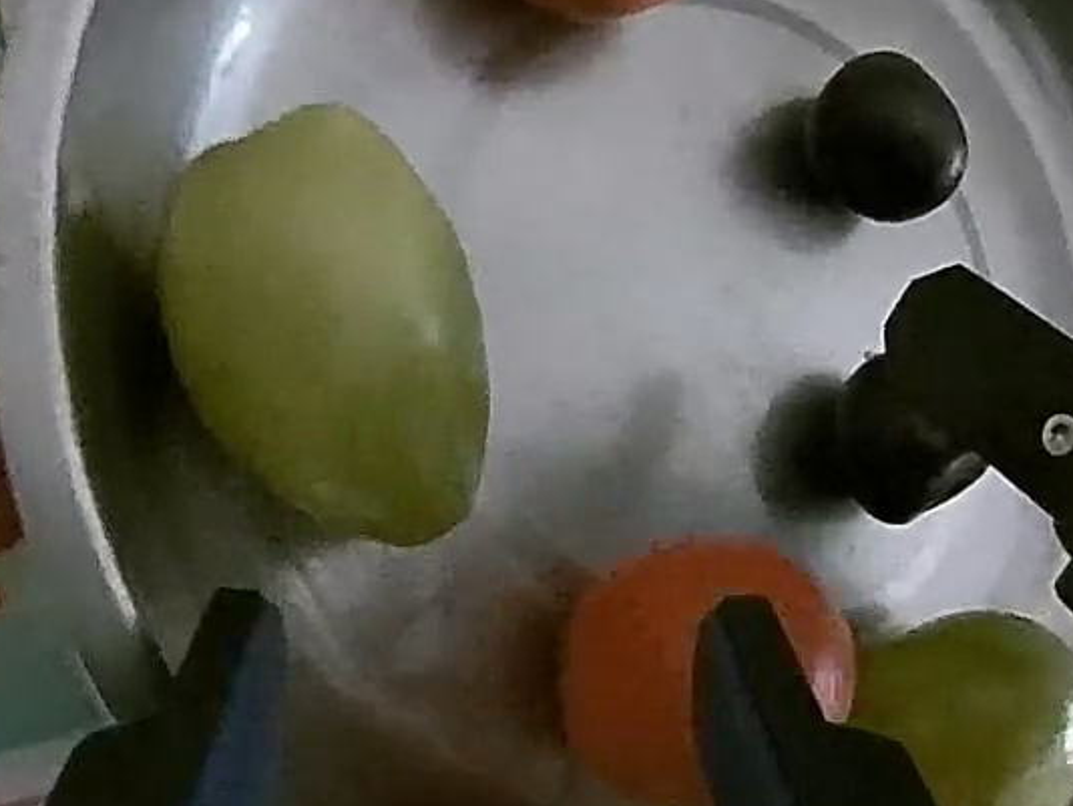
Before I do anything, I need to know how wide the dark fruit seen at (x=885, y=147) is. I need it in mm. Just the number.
28

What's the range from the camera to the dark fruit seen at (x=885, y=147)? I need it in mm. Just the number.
190

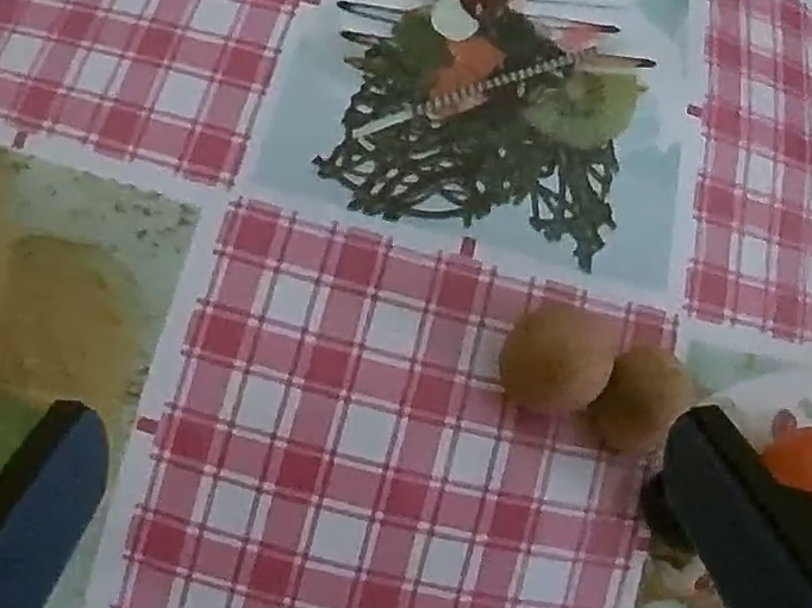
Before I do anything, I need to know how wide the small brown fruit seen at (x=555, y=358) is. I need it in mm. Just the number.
26

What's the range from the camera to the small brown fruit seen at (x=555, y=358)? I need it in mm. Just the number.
156

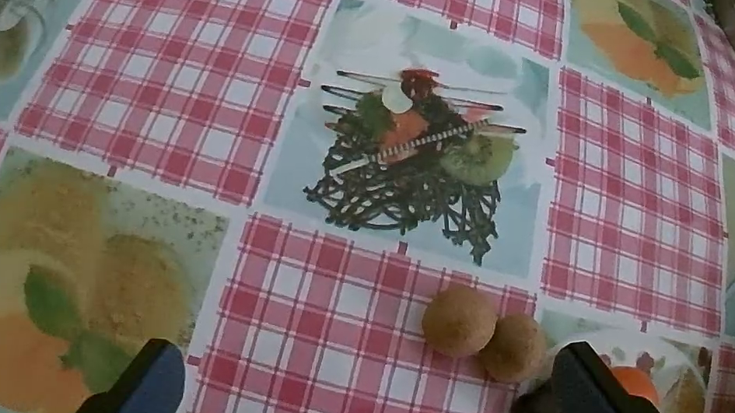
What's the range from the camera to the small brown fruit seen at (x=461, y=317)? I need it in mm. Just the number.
160

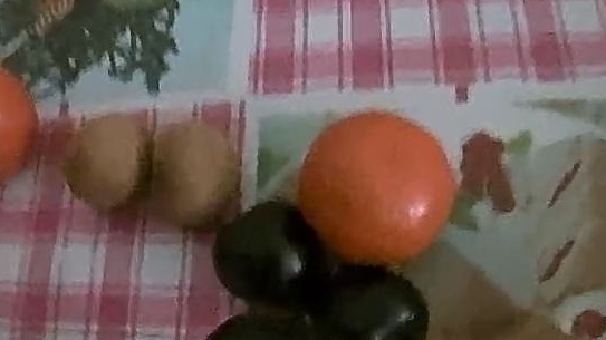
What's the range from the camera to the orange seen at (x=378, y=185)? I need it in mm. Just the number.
148

